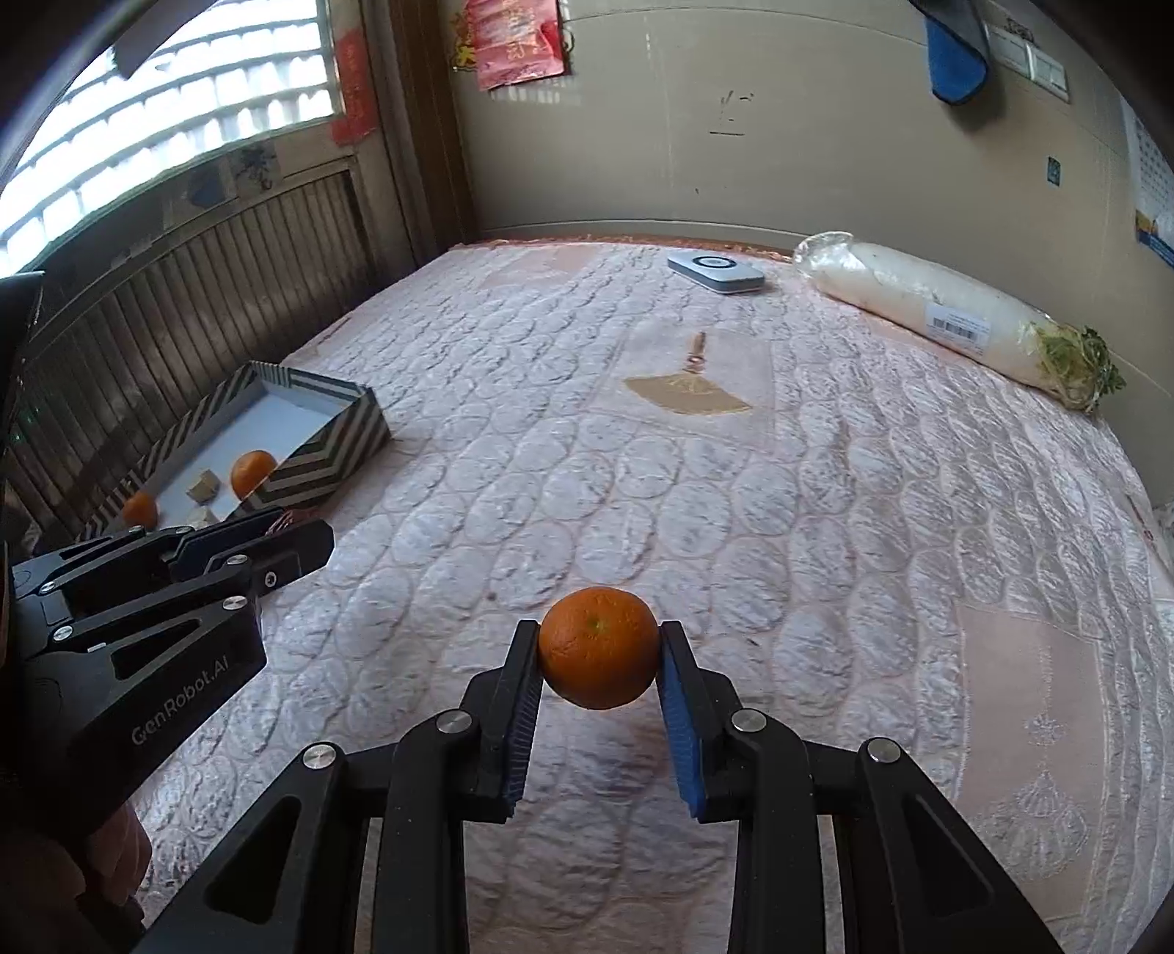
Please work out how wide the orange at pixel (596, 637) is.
3.0 centimetres
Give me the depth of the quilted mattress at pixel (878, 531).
17.1 centimetres
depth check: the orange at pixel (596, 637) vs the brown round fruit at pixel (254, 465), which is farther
the brown round fruit
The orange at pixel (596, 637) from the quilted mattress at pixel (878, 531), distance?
14.4 centimetres
